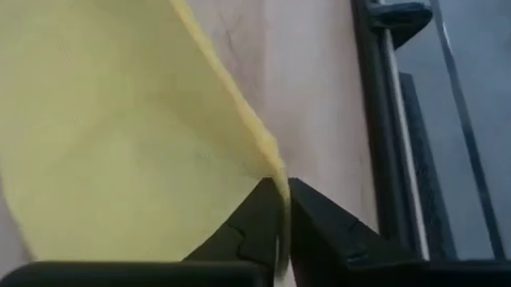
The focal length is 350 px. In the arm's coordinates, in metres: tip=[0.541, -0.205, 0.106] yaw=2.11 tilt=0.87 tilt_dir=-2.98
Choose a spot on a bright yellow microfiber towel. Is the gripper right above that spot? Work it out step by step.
Bright yellow microfiber towel: at (132, 143)
Where the gripper would land: (188, 234)
Error right in the image ≈ -0.039 m
Error up in the image ≈ 0.046 m
Image right, in the arm's axes = (cos(yaw), sin(yaw)) = (cos(2.11), sin(2.11)) = (-0.513, 0.858)
Image up, in the arm's axes = (-sin(yaw), cos(yaw)) = (-0.858, -0.513)
Move = error right × image right + error up × image up = -0.039 × (-0.513, 0.858) + 0.046 × (-0.858, -0.513) = (-0.019, -0.057) m
Goal = tip + move = (0.541, -0.205) + (-0.019, -0.057) = (0.522, -0.262) m
Distance to move = √((-0.019)² + (-0.057)²) = 0.060 m
Lined up (within 0.02 m)? 0.060 ≥ 0.02, so no
